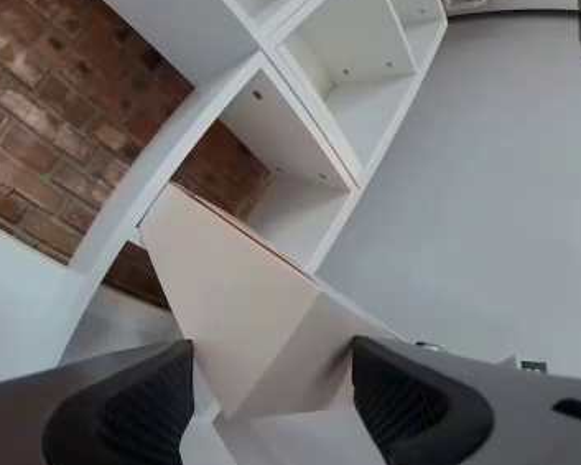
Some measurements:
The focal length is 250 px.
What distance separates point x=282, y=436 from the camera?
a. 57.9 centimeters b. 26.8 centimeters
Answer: a.
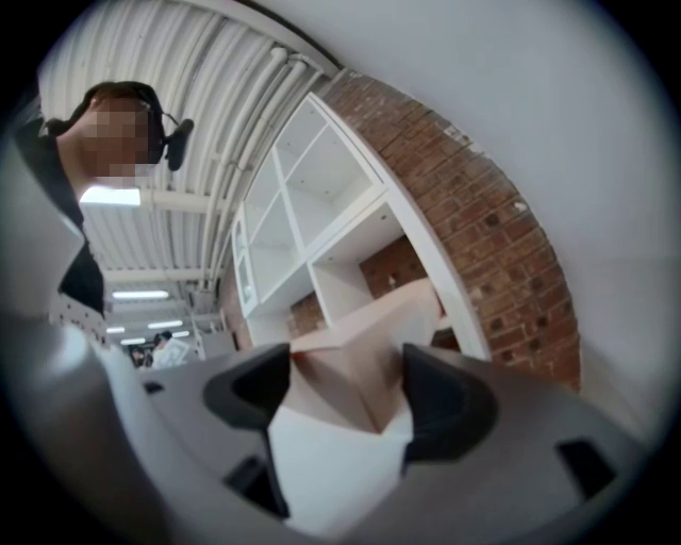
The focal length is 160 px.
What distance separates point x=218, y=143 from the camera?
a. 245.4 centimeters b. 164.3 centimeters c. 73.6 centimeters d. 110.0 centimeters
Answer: d.
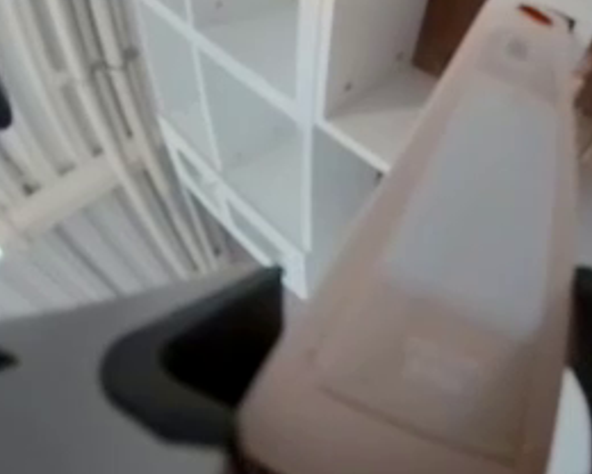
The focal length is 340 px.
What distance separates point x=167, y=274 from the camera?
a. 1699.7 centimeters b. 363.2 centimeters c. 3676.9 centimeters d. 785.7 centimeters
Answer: b.
